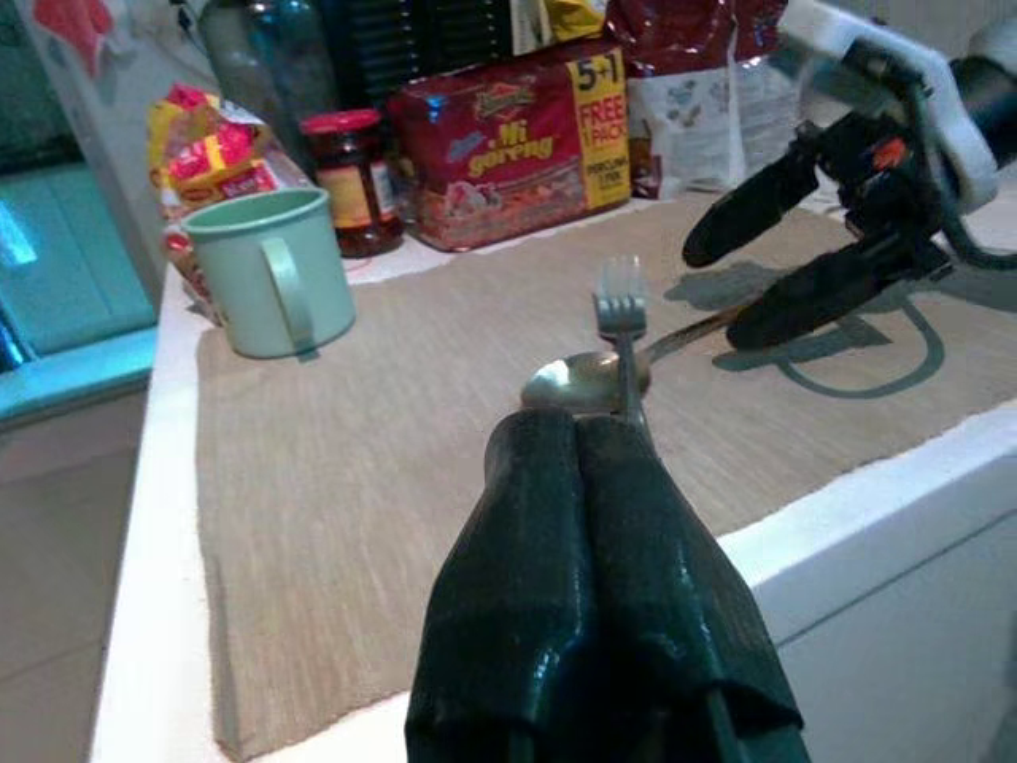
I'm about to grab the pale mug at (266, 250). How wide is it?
74 millimeters
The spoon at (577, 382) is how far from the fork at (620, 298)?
82 millimeters
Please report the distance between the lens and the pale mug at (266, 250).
332 millimeters
